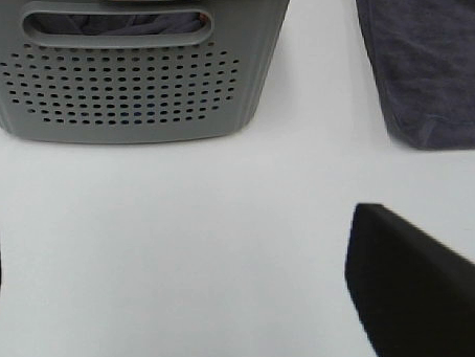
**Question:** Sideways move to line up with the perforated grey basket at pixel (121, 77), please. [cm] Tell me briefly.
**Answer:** Approximately 3.3 cm left.

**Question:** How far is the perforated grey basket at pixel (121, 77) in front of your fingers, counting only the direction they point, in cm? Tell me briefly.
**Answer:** About 25.1 cm.

